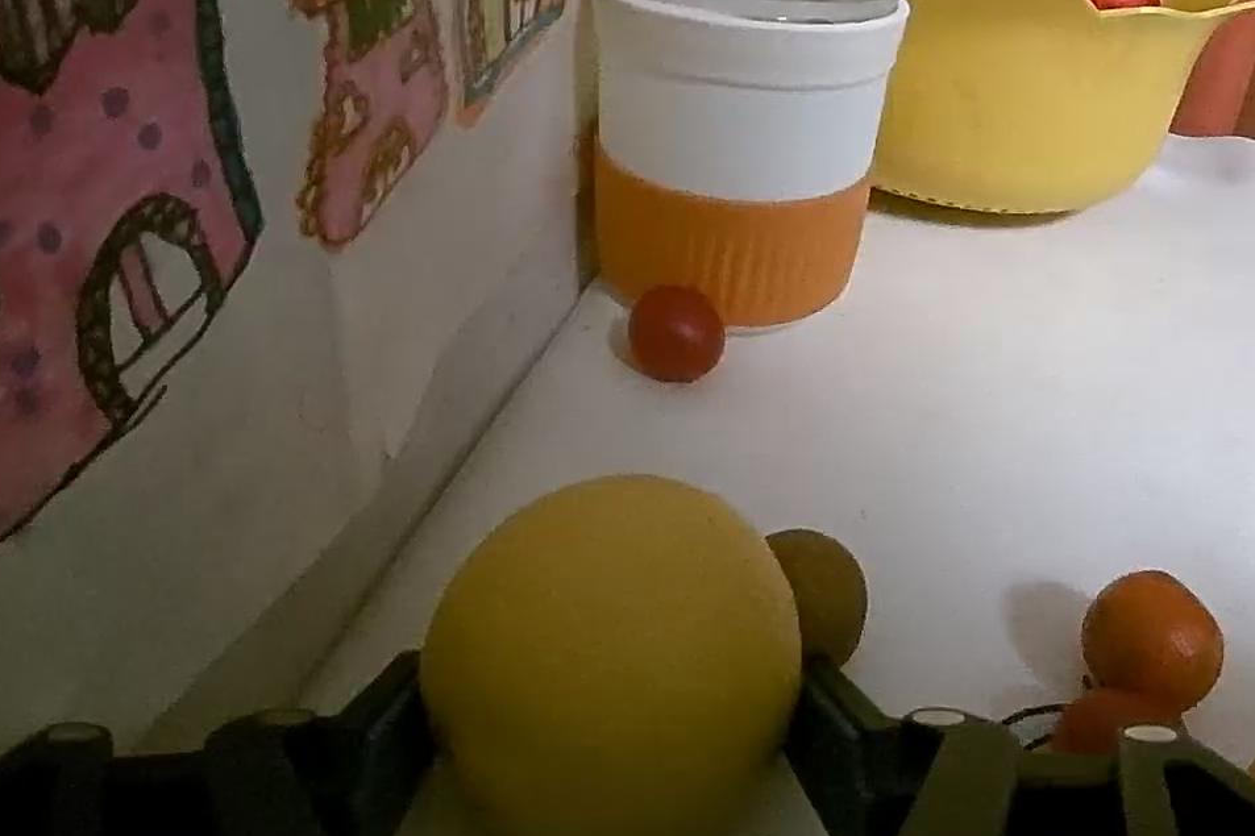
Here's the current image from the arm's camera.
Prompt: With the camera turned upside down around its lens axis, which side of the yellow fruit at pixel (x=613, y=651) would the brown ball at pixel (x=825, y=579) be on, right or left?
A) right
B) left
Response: B)

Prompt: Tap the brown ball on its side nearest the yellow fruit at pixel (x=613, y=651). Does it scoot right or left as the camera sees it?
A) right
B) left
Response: A)

